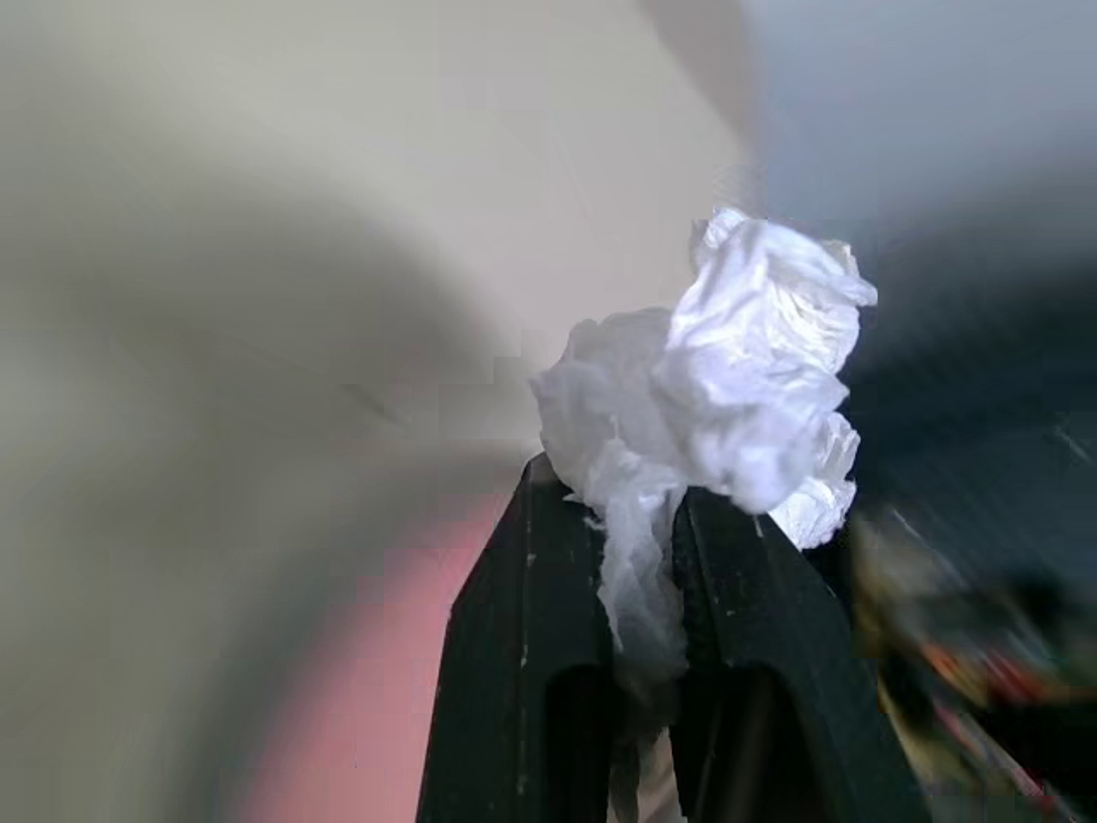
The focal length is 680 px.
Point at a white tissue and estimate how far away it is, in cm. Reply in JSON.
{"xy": [713, 393], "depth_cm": 7.7}
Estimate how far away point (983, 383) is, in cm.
86.0
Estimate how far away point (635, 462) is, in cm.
7.5
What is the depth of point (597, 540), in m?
0.070
